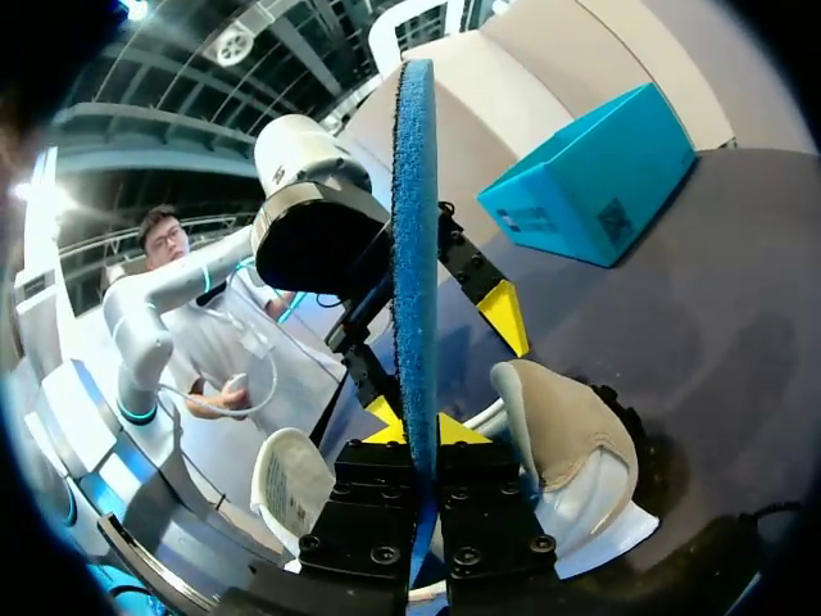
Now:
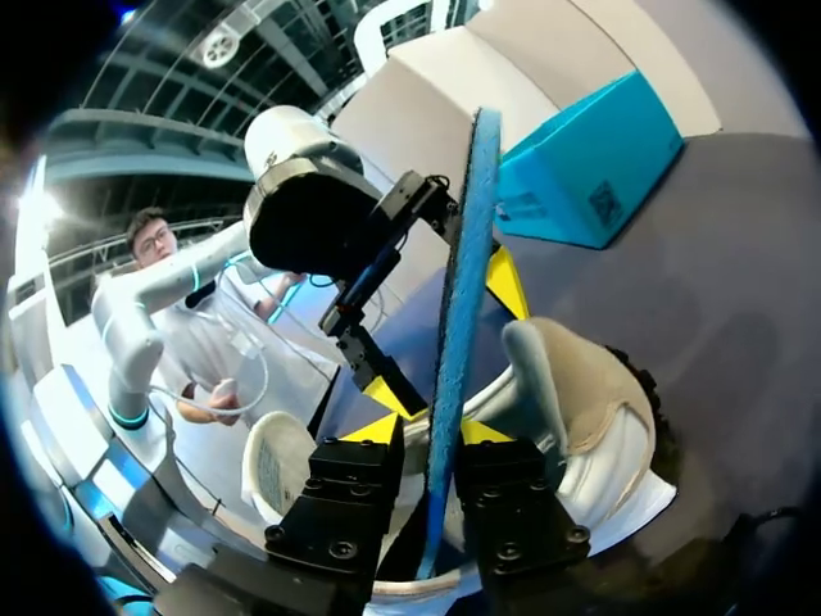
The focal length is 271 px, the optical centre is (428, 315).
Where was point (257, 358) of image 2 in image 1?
[266, 358]
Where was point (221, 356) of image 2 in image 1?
[230, 355]
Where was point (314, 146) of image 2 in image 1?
[322, 164]
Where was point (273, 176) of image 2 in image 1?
[279, 201]
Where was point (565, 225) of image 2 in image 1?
[574, 241]
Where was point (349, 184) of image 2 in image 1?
[354, 208]
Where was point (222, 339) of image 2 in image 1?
[232, 337]
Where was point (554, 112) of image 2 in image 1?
[569, 120]
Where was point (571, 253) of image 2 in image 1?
[579, 270]
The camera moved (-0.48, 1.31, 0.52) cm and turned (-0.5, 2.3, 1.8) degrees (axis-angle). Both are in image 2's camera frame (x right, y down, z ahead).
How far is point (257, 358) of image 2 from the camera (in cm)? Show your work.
Match in image 1: (266, 358)
Lens distortion: too large to triangulate
Estimated depth ≈ 70.1 cm
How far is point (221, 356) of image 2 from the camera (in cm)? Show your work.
Match in image 1: (230, 355)
Lens distortion: too large to triangulate
Estimated depth ≈ 64.0 cm
